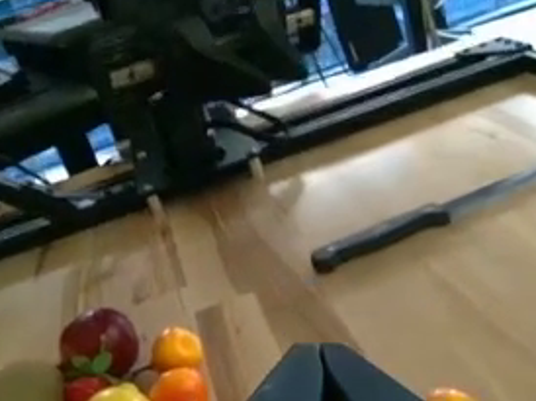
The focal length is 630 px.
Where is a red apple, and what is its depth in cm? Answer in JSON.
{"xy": [100, 333], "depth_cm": 38.3}
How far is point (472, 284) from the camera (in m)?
0.389
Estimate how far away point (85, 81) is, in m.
0.912
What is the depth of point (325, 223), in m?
0.507
